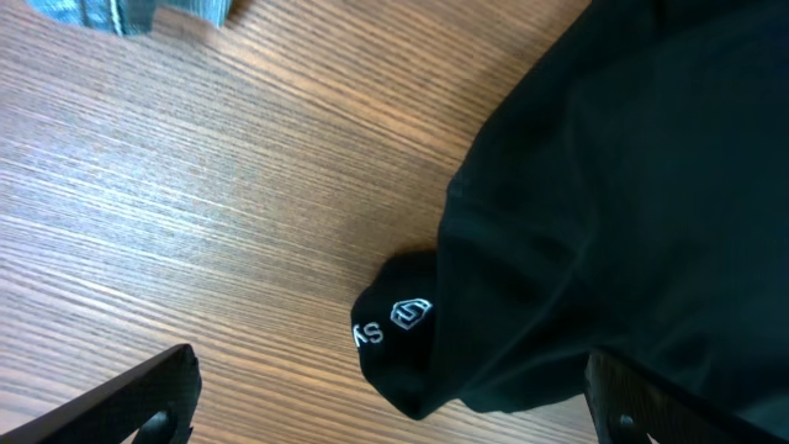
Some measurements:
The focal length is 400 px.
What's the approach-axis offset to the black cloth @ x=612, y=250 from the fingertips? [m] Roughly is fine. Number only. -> 0.09
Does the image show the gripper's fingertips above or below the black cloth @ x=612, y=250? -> below
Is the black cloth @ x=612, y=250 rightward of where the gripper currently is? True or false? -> true
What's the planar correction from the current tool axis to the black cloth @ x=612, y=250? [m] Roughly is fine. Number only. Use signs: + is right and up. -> [0.10, -0.02]
